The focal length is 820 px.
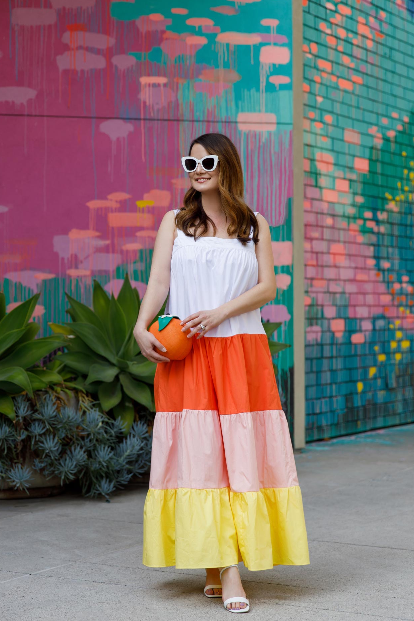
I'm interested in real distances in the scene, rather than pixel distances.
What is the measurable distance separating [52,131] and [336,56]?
334 cm

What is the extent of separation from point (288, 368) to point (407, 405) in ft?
9.39

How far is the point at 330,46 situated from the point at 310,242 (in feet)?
6.99

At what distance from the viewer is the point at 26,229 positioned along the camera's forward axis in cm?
710

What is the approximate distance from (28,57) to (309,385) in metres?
4.13

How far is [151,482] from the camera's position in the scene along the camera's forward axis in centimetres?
351

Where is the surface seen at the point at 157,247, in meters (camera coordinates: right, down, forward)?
(-0.22, -0.28, 3.67)

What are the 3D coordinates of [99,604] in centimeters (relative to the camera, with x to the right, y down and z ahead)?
(-44, 120, 333)

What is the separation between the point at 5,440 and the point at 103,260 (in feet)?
7.30

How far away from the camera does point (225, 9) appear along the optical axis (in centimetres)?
769

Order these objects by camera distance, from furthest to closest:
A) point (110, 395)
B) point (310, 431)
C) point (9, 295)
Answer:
point (310, 431)
point (9, 295)
point (110, 395)

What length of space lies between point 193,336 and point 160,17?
4951 mm

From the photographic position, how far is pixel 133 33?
7.45 m

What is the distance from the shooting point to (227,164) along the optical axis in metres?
3.61

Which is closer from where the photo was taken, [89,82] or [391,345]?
[89,82]

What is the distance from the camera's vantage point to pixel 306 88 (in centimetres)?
824

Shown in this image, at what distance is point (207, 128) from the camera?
7595 millimetres

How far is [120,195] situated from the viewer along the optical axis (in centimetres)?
734

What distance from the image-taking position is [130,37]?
24.4 feet

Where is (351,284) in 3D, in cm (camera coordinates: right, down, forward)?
(159, -29, 897)

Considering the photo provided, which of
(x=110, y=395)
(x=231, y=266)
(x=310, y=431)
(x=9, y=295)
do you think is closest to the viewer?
(x=231, y=266)

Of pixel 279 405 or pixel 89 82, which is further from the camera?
pixel 89 82

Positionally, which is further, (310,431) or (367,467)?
(310,431)
